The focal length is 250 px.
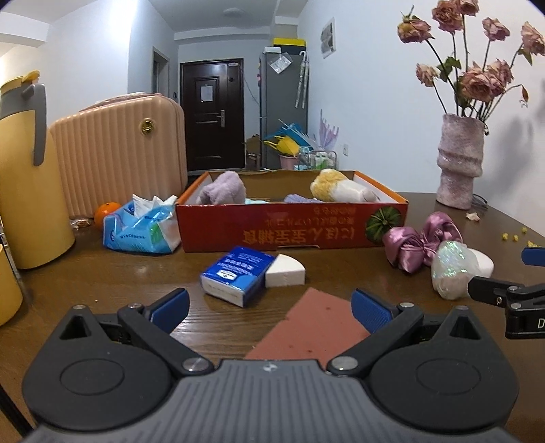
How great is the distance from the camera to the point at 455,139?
474 mm

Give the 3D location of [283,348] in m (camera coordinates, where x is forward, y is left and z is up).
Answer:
(0.157, -0.008, -0.081)

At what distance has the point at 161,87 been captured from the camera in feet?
10.62

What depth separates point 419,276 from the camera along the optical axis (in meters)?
0.28

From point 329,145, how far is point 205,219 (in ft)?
6.72

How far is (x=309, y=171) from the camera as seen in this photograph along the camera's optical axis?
52.6cm

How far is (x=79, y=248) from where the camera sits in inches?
13.42

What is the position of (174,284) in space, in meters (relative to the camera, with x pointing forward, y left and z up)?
(0.273, 0.112, -0.066)

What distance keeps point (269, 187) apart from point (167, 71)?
12.781 feet

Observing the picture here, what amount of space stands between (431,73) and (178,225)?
668 mm

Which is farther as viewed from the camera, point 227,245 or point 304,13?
point 304,13

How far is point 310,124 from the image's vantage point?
8.986 feet

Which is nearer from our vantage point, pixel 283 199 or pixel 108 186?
pixel 108 186

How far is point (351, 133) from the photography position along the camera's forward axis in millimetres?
1677

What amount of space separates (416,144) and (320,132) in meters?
1.51

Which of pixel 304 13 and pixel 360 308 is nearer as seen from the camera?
pixel 360 308

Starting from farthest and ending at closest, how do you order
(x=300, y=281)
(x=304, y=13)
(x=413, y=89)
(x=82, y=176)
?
1. (x=304, y=13)
2. (x=413, y=89)
3. (x=82, y=176)
4. (x=300, y=281)

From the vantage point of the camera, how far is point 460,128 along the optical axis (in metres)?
0.45

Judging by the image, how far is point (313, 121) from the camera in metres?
2.58

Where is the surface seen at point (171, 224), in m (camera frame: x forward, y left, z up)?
(0.335, 0.139, 0.004)

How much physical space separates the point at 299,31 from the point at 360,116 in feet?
7.38

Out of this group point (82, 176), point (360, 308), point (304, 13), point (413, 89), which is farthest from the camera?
point (304, 13)
